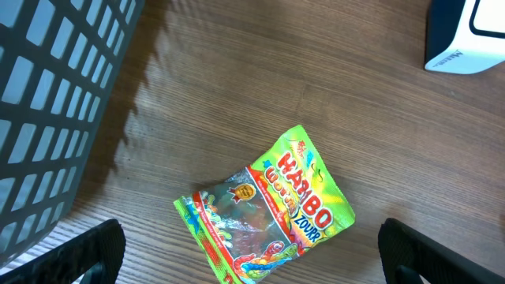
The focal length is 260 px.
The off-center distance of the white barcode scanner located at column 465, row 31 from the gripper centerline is 250 millimetres right.
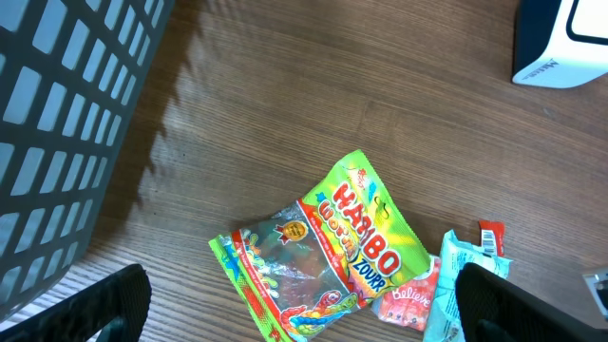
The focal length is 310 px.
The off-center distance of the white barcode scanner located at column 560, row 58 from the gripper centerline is 259 millimetres right.
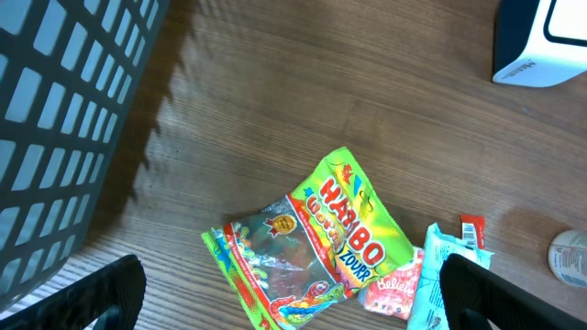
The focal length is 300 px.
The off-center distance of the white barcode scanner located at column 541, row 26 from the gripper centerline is 251 millimetres right.
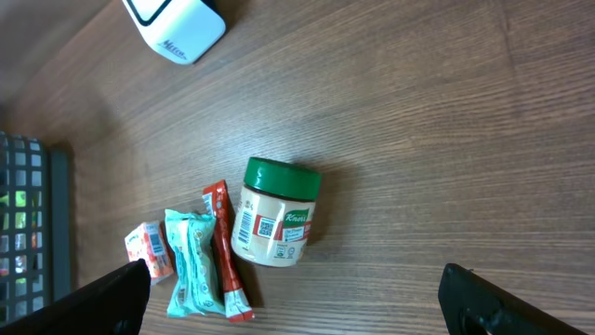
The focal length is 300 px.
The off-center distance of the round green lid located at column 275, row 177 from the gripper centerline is 16 millimetres left.
